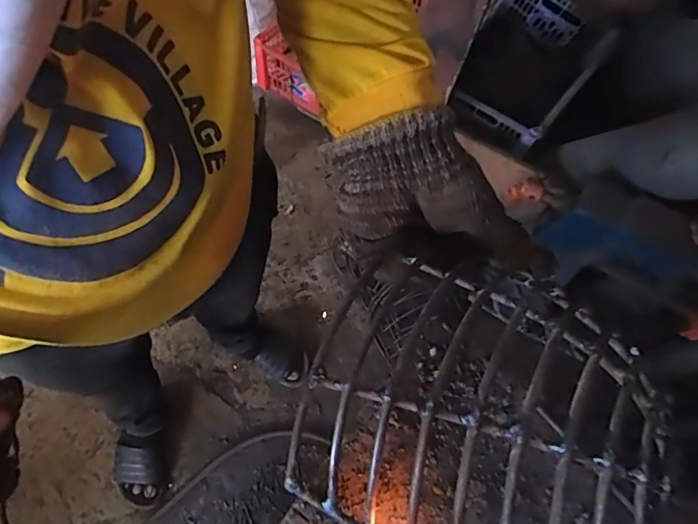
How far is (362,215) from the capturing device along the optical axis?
320 mm

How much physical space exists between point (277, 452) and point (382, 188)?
0.93m

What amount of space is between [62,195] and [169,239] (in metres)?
0.07

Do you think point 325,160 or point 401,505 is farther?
point 325,160

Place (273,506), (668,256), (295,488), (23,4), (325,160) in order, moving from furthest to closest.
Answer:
(325,160), (273,506), (668,256), (295,488), (23,4)

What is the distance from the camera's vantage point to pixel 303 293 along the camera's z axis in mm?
1269

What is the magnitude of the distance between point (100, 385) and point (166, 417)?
37.7 cm

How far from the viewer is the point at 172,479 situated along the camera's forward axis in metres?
1.03

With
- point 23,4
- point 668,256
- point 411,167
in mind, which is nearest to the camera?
point 23,4

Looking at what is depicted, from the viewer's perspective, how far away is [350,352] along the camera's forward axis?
121.2 cm

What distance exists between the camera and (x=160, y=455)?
104.0 centimetres

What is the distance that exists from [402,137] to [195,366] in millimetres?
995

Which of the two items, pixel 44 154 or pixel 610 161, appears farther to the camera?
pixel 610 161

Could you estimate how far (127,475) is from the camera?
3.300 feet

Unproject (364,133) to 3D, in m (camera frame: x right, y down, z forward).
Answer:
(0.008, -0.076, 0.300)

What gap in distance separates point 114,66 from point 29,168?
0.191ft

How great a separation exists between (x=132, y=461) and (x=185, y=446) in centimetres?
11.4

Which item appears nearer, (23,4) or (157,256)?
(23,4)

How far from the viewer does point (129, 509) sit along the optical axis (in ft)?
3.32

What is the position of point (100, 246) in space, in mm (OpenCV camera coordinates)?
(-127, -8, 244)

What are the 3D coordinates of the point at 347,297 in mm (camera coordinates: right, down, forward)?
(-10, 90, 1258)

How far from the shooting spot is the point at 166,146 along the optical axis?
23.9 centimetres

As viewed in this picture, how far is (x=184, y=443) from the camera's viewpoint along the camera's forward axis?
1.07m
